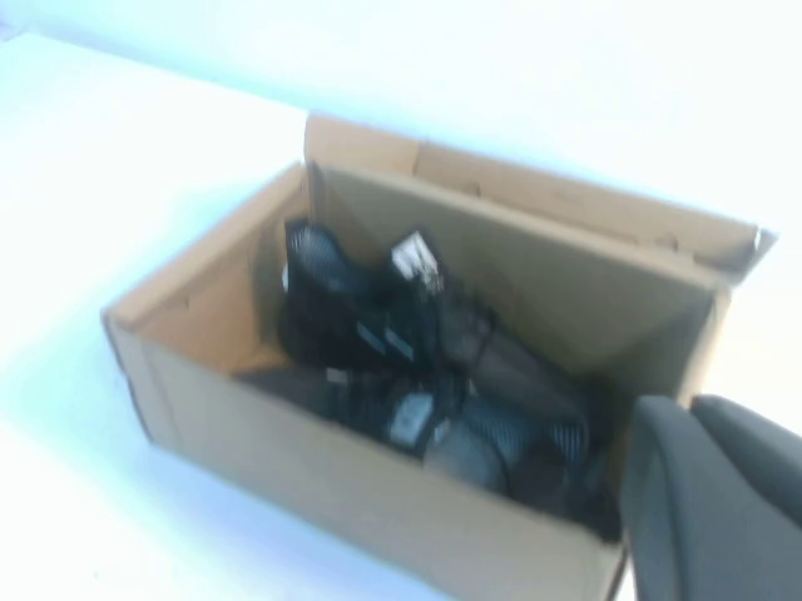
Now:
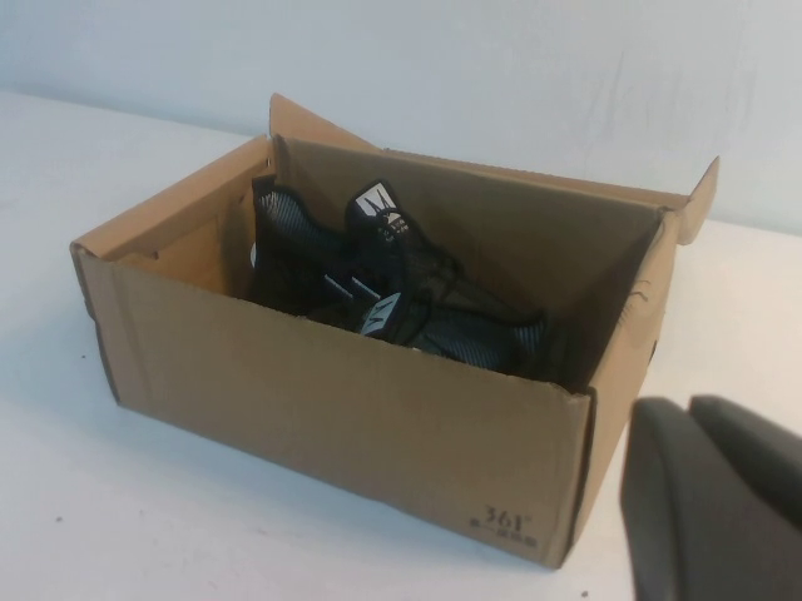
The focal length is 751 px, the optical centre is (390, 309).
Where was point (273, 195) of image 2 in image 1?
[306, 234]
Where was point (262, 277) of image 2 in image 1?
[293, 310]
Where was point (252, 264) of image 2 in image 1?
[283, 286]
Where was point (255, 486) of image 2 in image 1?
[282, 550]
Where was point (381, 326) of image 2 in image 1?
[412, 436]
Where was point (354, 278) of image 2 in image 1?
[386, 329]
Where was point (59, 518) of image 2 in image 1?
[95, 577]
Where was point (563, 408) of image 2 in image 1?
[594, 559]
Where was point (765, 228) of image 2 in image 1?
out of view
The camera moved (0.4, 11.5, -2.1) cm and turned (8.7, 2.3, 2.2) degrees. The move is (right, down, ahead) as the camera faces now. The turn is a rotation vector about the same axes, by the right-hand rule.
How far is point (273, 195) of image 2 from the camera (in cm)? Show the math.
Match in image 1: (306, 234)
Lens distortion: small
Corrected for the turn = (306, 234) rotated by (-8.7, -2.3, -2.2) degrees = (275, 352)
Disparity in y = 352 - 195 = 157 px
Pixels from centre = 352 - 309 = 43 px
Depth = (focal length * move down - pixels from centre * move ahead) / disparity = (751 * 11.5 - 43 * (-2.1)) / 157 = (8636.5 - (-90.3)) / 157 = 8726.8 / 157 = 55.6 cm
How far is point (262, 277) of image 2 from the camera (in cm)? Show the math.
Match in image 1: (293, 310)
Lens distortion: small
Corrected for the turn = (293, 310) rotated by (-8.7, -2.3, -2.2) degrees = (263, 430)
Disparity in y = 430 - 277 = 153 px
Pixels from centre = 430 - 309 = 121 px
Depth = (focal length * move down - pixels from centre * move ahead) / disparity = (751 * 11.5 - 121 * (-2.1)) / 153 = (8636.5 - (-254.1)) / 153 = 8890.6 / 153 = 58.1 cm
